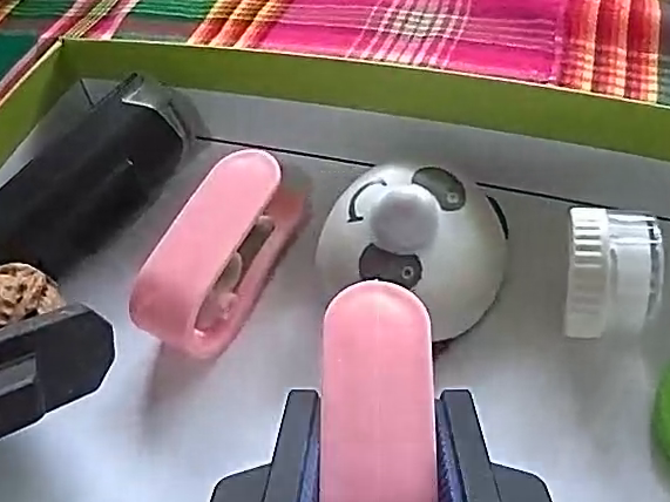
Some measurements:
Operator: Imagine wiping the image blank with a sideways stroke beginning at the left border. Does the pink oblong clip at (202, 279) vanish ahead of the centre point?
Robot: yes
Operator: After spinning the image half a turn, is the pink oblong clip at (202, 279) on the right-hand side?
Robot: yes
